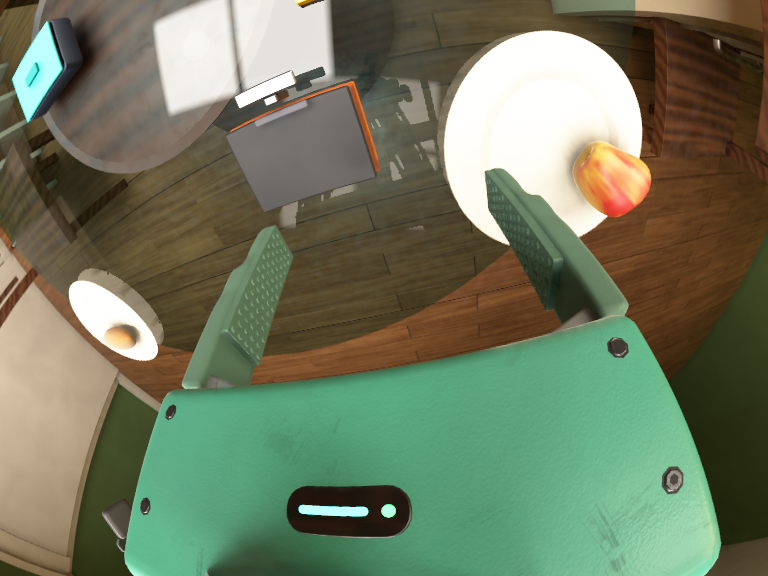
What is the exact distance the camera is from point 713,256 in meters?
1.368

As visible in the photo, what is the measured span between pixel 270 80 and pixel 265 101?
0.019m

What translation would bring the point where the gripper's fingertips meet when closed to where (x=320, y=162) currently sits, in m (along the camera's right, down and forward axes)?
(-0.055, -0.077, 0.106)

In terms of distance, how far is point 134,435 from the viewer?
2149 millimetres

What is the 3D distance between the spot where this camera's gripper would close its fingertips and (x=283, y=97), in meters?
0.161

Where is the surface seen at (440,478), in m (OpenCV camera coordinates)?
(0.008, 0.026, 0.035)

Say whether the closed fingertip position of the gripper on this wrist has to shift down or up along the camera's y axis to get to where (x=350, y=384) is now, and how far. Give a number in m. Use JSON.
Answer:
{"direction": "down", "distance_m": 0.052}

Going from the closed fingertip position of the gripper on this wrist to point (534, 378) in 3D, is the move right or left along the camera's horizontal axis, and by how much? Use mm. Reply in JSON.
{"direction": "right", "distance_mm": 25}

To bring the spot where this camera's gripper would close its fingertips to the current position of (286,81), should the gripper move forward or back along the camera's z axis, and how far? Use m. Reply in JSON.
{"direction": "forward", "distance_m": 0.037}

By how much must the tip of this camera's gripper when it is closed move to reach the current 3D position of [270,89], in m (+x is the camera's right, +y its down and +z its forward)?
(-0.085, -0.116, 0.040)

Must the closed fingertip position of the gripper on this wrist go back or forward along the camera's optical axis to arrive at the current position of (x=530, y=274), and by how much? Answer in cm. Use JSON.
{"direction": "back", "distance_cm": 4.5}

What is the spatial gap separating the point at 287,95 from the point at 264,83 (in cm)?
3.9

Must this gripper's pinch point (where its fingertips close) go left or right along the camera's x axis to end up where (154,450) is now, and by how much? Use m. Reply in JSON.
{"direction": "left", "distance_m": 0.051}

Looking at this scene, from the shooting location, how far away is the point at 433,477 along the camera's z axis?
35 millimetres

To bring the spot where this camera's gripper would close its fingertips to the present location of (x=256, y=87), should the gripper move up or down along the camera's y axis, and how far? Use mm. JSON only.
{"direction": "up", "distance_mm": 118}

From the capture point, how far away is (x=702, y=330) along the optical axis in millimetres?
2169

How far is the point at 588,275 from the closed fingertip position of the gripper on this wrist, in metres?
0.099

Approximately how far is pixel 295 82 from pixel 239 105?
0.049m

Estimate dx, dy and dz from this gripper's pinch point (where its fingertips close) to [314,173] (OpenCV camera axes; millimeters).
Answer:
(-62, -69, 113)

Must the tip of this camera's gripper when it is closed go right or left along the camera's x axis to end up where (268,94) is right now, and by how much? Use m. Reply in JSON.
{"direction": "left", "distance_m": 0.087}
